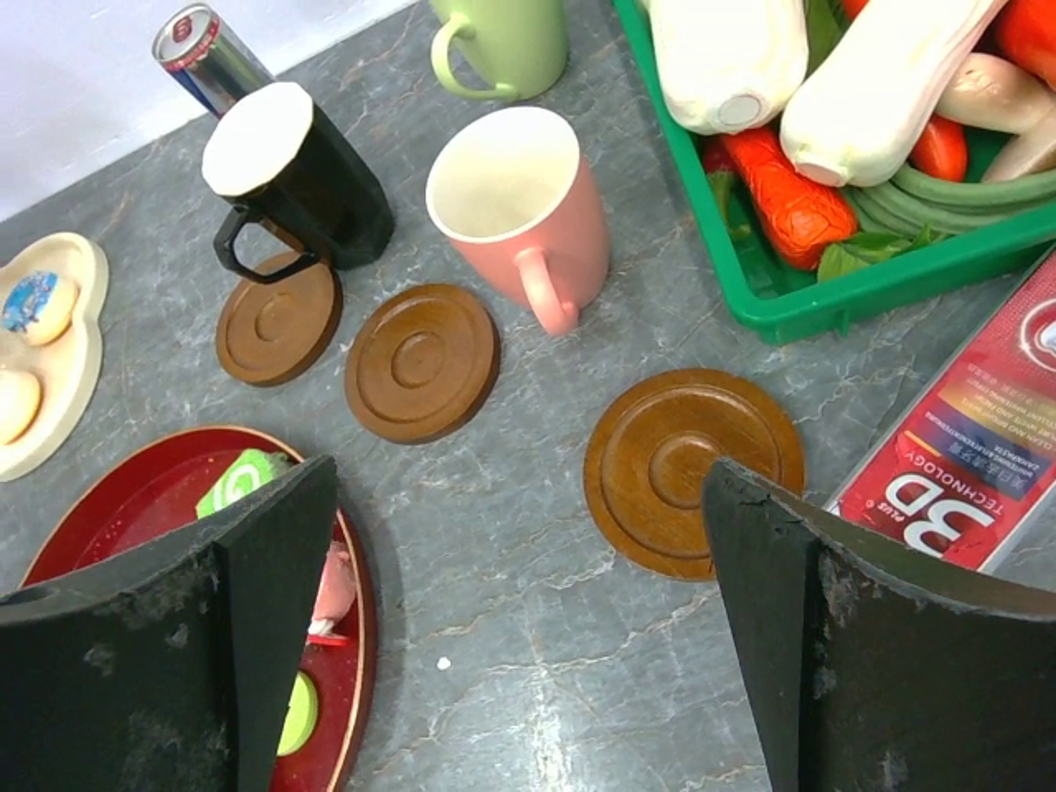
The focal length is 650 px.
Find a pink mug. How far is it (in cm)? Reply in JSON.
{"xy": [512, 190], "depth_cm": 36.0}
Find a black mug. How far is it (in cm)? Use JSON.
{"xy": [281, 164], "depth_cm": 37.5}
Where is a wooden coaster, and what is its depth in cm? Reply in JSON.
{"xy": [657, 438], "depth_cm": 34.1}
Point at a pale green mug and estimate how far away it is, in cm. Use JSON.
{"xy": [512, 40], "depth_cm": 42.4}
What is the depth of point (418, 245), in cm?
46.6
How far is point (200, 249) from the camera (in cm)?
56.2
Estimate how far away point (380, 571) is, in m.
0.38
